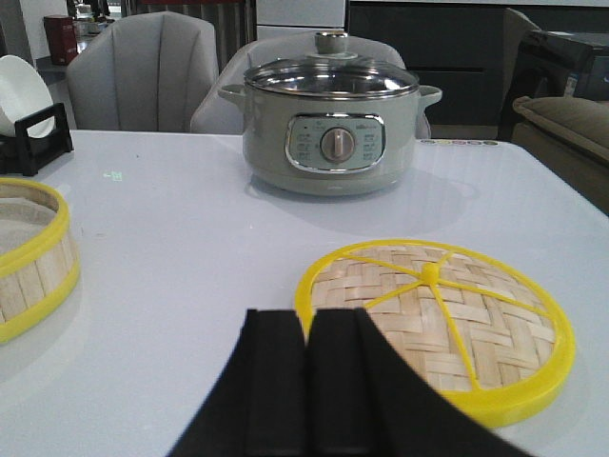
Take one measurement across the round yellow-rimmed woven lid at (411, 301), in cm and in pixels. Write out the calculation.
True size ≈ 21.6 cm
Edges: (324, 257), (564, 380)
Size in pixels = √((564 − 324)² + (380 − 257)²) = 270 px
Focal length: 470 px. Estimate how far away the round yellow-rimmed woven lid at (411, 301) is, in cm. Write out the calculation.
Depth = focal length × true size ÷ size in pixels = 470 × 21.6 ÷ 270 = 37.6 cm
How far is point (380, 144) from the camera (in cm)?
57.4
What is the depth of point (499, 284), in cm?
40.3
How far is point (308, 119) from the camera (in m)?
0.553
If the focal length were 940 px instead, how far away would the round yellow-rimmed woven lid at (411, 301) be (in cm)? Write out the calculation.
Depth = focal length × true size ÷ size in pixels = 940 × 21.6 ÷ 270 = 75.2 cm
